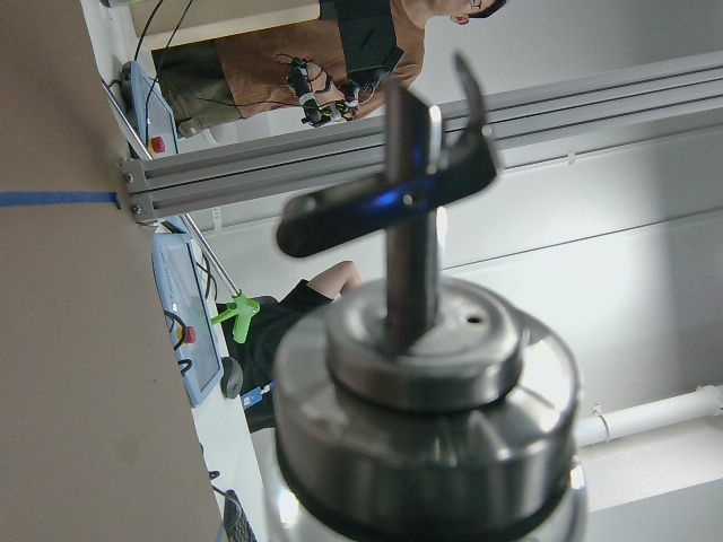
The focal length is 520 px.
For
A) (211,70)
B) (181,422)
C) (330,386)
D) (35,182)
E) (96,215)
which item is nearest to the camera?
(330,386)

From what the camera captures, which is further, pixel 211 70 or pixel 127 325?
pixel 211 70

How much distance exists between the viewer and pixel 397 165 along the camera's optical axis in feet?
0.51

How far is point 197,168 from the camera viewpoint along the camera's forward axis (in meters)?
0.54

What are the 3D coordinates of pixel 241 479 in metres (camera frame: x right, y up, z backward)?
(-0.267, -0.462, -1.148)

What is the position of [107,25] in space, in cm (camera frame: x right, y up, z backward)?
(-45.5, 43.6, -92.9)

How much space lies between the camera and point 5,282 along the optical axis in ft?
1.05

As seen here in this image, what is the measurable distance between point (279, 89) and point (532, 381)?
1.57 meters

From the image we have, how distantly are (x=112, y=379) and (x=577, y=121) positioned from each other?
1.754ft

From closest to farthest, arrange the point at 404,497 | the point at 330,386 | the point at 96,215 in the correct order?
the point at 404,497 < the point at 330,386 < the point at 96,215

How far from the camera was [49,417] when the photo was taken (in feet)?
1.10

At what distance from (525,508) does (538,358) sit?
0.148 ft

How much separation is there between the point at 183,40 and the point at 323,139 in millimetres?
792

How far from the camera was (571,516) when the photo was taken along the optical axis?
16.1 centimetres

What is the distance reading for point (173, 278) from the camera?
2.955ft

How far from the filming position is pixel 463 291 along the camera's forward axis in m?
0.18

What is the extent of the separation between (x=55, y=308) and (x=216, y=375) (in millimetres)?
678

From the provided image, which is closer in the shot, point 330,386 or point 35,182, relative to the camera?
point 330,386

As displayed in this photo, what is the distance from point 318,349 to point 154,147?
84.2 cm

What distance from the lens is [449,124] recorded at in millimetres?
564

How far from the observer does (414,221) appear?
157 mm

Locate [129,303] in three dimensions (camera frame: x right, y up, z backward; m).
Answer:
(-0.224, -0.033, -0.501)

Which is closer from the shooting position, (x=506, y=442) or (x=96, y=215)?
(x=506, y=442)
